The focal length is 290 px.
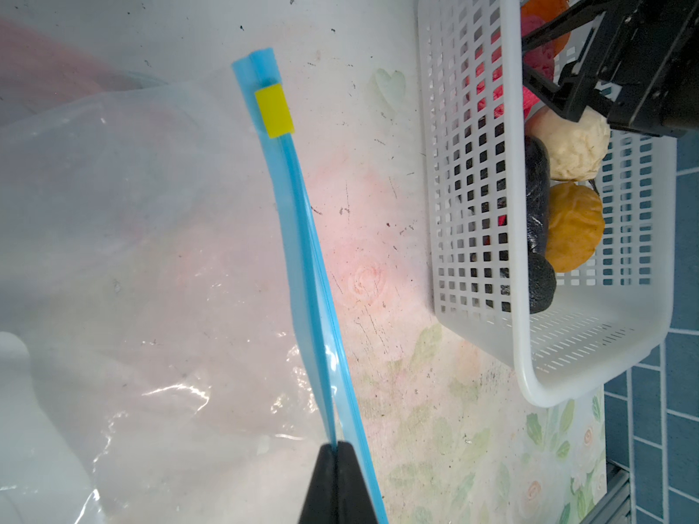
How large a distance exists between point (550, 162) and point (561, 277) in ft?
0.460

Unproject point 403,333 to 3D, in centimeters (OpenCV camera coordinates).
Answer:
(4.8, 6.2, 26.7)

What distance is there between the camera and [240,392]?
0.193 m

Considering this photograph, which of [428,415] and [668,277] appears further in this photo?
[668,277]

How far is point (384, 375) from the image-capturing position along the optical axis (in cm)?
25.5

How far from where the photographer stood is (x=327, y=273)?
0.230 metres

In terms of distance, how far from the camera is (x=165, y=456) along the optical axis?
0.168 meters

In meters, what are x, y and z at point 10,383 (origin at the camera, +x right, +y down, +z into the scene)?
(-0.172, 0.057, 0.135)

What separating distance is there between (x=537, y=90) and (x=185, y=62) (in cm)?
22.3

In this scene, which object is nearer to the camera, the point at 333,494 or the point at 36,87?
the point at 333,494

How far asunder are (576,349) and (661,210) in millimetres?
162

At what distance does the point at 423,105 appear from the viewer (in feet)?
0.937

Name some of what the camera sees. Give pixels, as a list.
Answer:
- yellow slider [274, 112]

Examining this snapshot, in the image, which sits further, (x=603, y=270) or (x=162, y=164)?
(x=603, y=270)

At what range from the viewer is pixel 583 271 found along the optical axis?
34.9 cm

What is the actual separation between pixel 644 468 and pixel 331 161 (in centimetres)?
71.7

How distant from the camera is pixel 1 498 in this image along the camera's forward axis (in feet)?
0.427

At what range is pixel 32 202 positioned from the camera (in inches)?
5.70
